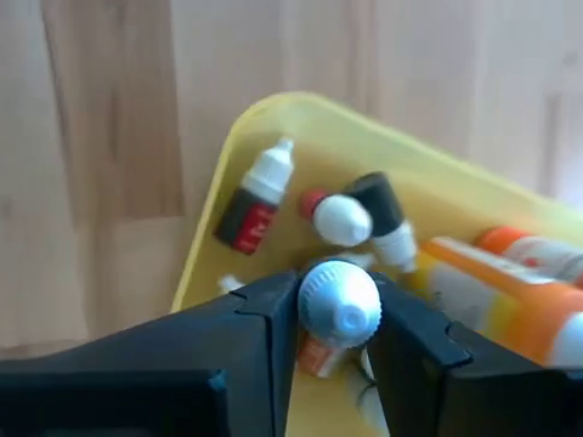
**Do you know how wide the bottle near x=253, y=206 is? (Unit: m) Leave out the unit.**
0.017

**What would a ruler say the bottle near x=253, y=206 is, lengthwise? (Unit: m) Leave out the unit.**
0.050

